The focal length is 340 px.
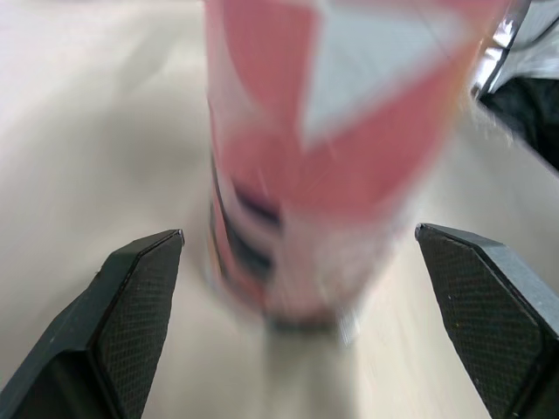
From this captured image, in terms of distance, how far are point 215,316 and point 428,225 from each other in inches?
2.90

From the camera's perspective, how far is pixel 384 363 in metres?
0.111

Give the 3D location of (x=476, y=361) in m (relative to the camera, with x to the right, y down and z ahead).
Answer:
(0.042, 0.033, 0.074)

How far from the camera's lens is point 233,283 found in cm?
11.7

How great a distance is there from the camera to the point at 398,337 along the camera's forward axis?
0.385 feet

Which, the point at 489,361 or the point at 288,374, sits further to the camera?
the point at 288,374

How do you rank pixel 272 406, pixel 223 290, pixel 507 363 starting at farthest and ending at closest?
pixel 223 290 > pixel 272 406 > pixel 507 363

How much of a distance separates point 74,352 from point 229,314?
66 millimetres

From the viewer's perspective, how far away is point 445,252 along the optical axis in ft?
0.281

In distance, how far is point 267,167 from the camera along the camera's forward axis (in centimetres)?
7.4

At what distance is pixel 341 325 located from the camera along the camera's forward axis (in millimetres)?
120

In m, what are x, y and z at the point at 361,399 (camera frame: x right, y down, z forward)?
(0.024, 0.058, 0.103)

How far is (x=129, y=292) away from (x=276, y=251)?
0.041m

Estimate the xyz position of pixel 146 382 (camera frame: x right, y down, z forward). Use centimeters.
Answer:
(-3.0, 3.8, 7.5)

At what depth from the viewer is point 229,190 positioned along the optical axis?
0.087 meters

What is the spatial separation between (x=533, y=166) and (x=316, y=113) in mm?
207

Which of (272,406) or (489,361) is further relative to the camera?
(272,406)

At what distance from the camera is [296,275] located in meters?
0.102

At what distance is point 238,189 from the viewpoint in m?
0.084

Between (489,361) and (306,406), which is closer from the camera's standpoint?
(489,361)

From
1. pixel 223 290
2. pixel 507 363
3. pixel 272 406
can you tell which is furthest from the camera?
pixel 223 290

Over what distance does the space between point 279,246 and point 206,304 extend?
0.139 ft
